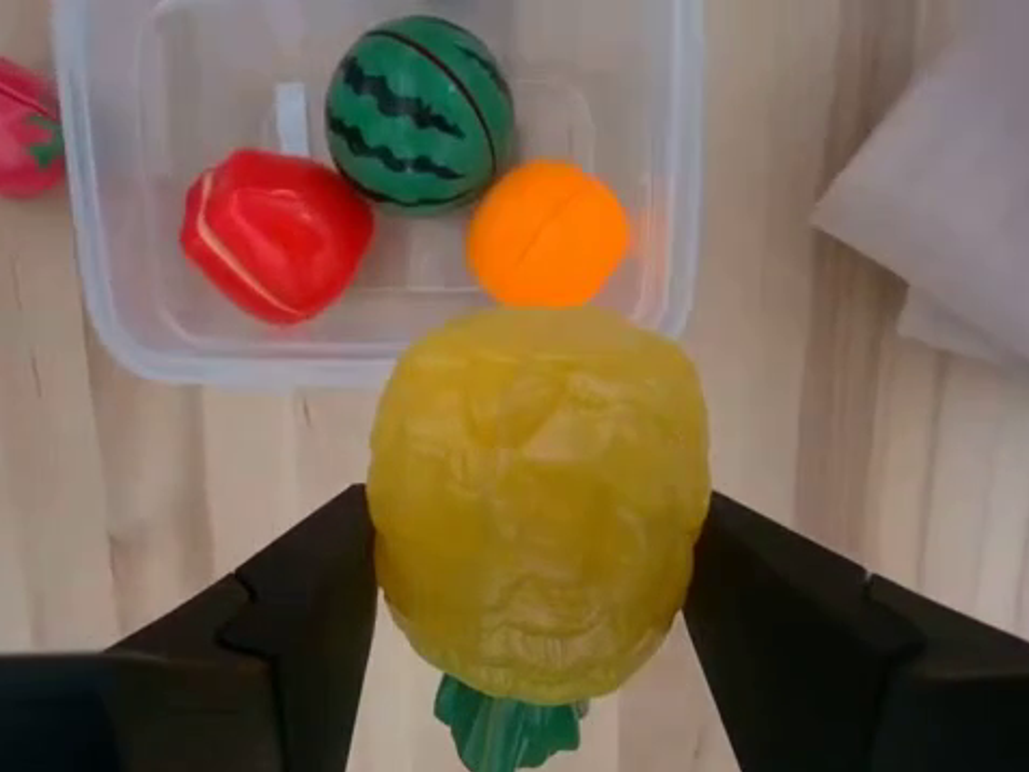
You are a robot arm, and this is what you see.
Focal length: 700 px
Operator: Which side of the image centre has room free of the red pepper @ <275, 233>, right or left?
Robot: right
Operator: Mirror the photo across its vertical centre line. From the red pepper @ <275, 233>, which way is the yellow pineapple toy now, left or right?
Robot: left
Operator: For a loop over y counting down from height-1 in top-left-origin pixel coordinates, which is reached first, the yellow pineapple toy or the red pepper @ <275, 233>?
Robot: the yellow pineapple toy
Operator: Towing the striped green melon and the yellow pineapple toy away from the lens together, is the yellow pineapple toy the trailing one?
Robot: yes
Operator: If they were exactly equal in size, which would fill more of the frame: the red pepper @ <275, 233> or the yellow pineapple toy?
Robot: the yellow pineapple toy
